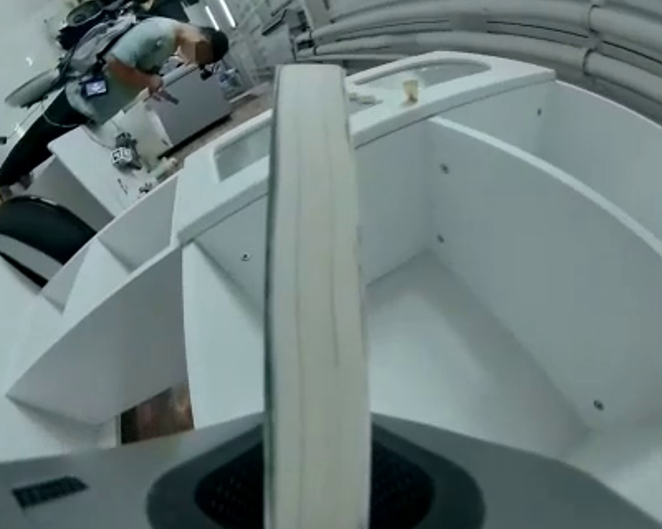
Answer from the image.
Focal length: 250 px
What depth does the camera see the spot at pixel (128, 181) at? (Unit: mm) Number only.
1038
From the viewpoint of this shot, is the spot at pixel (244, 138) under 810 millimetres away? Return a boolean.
True
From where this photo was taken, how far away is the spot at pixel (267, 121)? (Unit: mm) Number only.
411
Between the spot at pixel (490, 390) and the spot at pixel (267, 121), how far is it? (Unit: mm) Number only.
548
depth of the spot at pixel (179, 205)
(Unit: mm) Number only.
278
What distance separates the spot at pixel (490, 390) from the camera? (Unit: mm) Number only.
276
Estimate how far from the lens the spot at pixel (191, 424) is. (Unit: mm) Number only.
405
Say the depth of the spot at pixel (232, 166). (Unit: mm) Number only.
344
